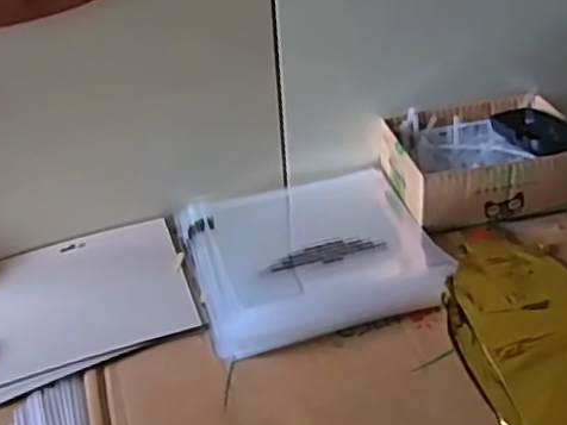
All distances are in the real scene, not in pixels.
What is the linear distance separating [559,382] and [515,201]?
0.661 feet

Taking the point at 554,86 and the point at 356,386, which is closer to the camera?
the point at 356,386

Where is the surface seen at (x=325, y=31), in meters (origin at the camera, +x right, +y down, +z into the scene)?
(0.051, -0.219, 0.855)

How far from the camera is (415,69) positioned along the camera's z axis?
2.874 ft

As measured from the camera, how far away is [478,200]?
72.0cm

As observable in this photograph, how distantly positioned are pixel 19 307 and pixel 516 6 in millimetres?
631

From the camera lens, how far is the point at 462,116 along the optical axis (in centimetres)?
81.8

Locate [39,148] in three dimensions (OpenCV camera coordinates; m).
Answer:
(-0.240, -0.063, 0.694)

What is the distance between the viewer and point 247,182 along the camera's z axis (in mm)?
787

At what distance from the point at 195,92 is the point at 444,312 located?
1.059ft

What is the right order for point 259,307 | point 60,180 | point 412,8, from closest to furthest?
point 259,307 → point 60,180 → point 412,8

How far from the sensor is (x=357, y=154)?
913 mm

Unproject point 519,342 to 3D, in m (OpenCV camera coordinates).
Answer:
(0.203, 0.111, 0.621)

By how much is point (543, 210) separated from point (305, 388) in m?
0.322

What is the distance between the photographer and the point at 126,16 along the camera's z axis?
65.6 centimetres

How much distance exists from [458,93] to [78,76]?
0.463 metres

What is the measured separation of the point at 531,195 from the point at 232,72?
12.89 inches

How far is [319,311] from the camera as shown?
25.95 inches

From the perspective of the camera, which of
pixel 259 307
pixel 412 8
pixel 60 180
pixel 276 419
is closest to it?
pixel 276 419

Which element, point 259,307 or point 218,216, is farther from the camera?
point 218,216

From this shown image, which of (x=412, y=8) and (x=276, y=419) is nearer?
(x=276, y=419)

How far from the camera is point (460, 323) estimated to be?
0.635m

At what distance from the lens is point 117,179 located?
0.737 metres
